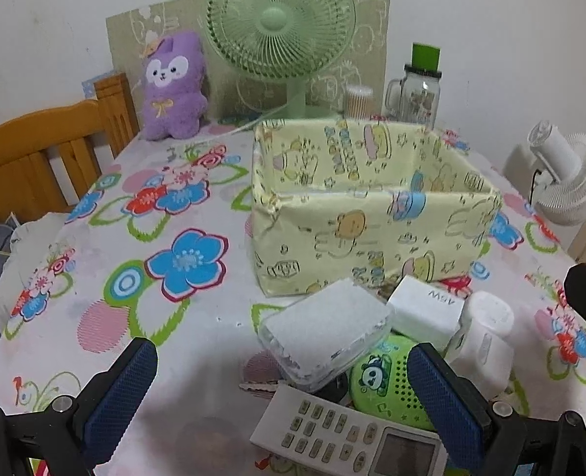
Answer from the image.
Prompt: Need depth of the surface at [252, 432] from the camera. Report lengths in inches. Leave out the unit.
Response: 6.6

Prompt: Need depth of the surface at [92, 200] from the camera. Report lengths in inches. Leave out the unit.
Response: 15.1

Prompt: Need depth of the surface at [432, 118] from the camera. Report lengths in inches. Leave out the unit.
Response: 19.8

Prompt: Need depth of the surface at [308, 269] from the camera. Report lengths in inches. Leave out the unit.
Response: 9.2

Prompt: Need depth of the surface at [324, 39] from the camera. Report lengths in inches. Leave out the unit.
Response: 13.9

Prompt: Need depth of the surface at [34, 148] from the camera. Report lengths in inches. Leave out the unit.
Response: 21.6

